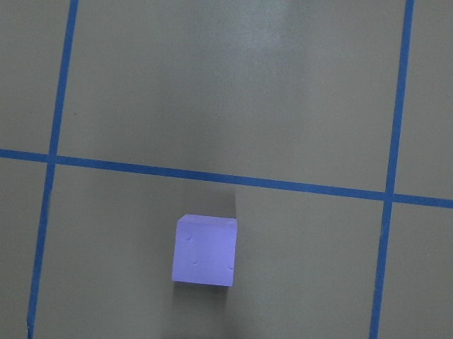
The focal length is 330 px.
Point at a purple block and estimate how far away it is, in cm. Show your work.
Position in the image: (203, 259)
Opposite edges: (175, 247), (234, 252)
Span in the image = √((234 - 175)² + (252 - 247)²) = 59 px
Physical span ≈ 5.9 cm
Depth = focal length × physical span / span in the image = 330 × 5.9 / 59 = 33.0 cm
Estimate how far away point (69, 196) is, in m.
0.39
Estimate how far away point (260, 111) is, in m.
0.39
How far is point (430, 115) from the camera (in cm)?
38.7
